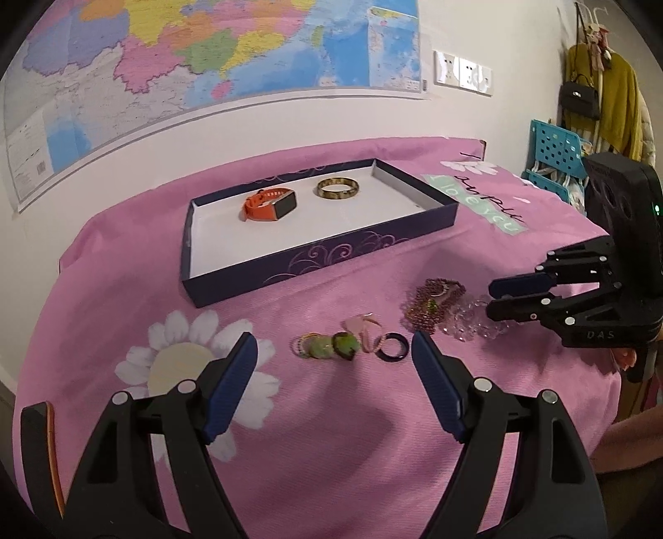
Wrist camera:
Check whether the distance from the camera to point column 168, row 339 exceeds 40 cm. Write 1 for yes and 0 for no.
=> 0
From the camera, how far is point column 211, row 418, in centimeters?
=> 6.2 cm
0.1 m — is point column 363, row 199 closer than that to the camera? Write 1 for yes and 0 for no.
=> 0
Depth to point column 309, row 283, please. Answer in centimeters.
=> 21.9 cm
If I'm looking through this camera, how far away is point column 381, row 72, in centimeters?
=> 39.4 cm
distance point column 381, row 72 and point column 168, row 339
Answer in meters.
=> 0.550 m
